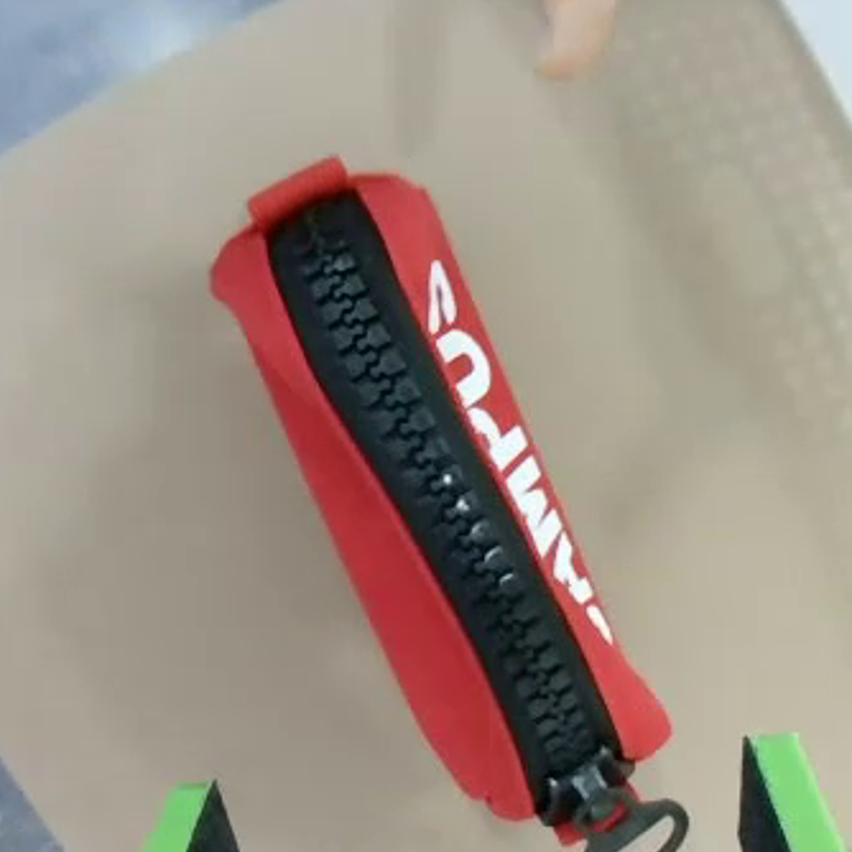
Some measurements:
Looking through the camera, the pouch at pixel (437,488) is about 8.9 inches away.
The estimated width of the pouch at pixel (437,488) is 2.9 inches.
